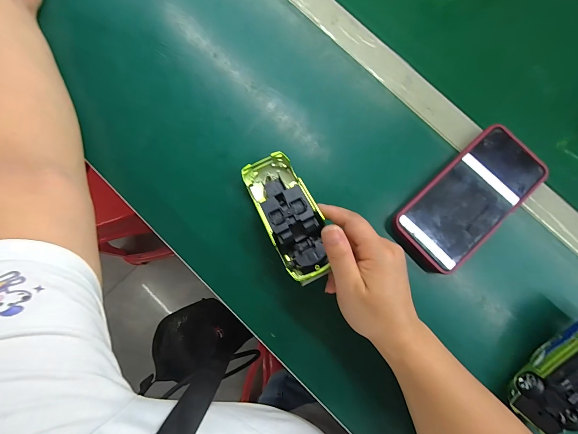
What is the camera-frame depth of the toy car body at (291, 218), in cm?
27.3
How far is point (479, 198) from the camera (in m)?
0.282
